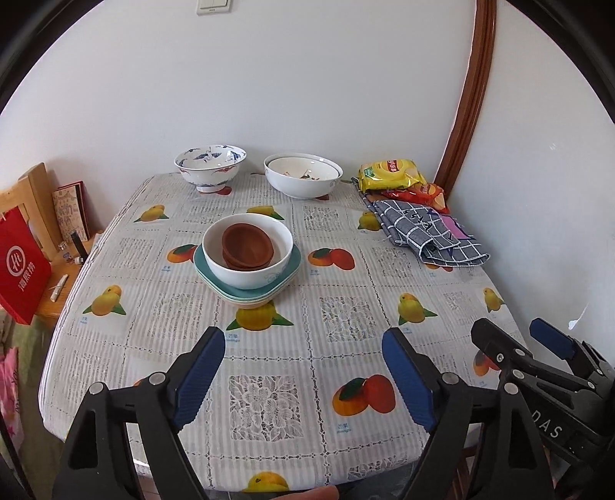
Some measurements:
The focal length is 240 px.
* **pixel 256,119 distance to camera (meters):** 0.54
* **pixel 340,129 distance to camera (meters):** 0.60
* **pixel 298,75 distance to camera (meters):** 0.47
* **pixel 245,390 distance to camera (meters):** 0.24
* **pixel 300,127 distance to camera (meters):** 0.58
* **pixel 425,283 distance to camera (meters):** 0.41
